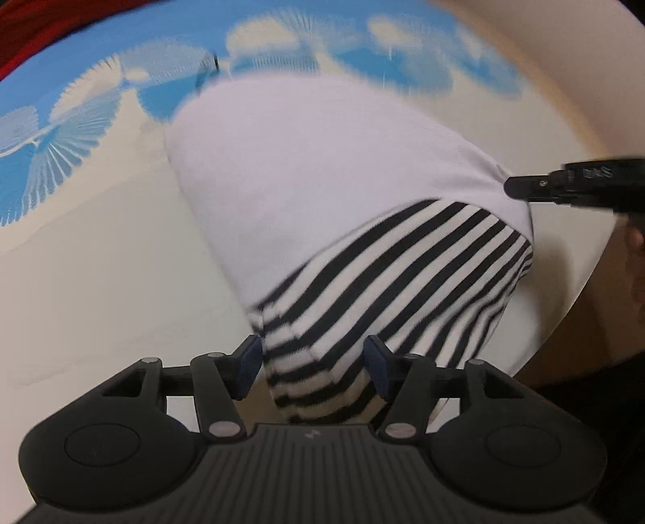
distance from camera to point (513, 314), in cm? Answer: about 26.5cm
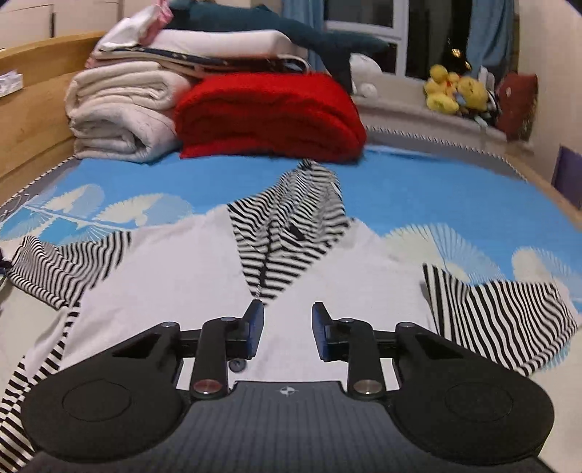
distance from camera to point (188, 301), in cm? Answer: about 35.6cm
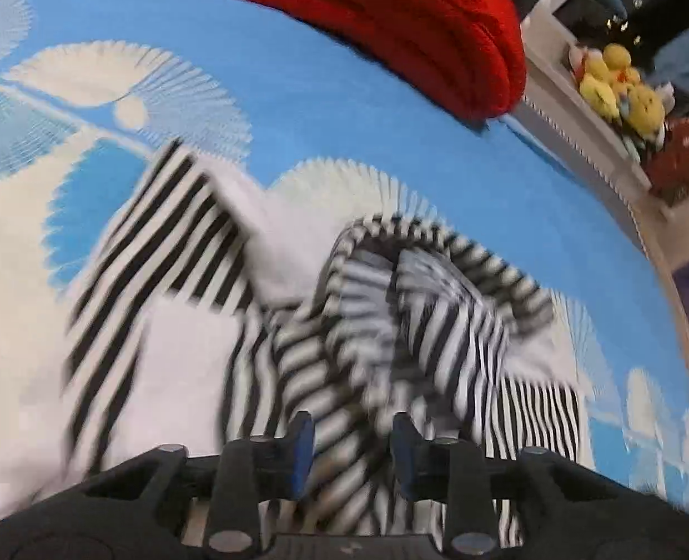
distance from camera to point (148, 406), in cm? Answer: about 21.4cm
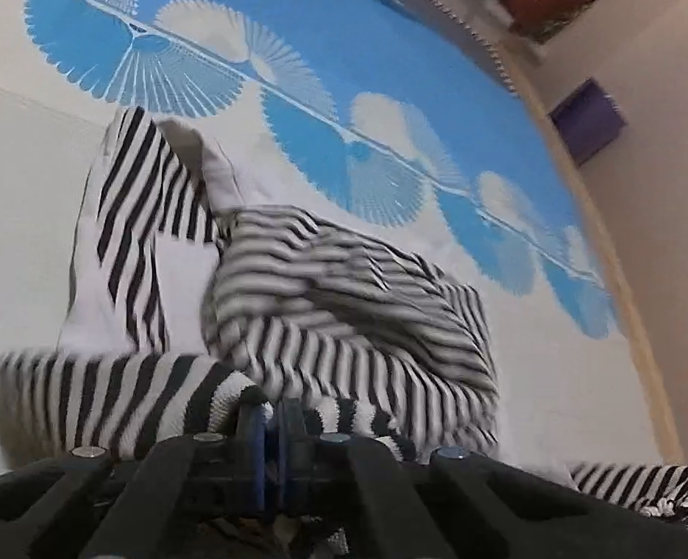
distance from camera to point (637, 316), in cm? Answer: about 115.6cm
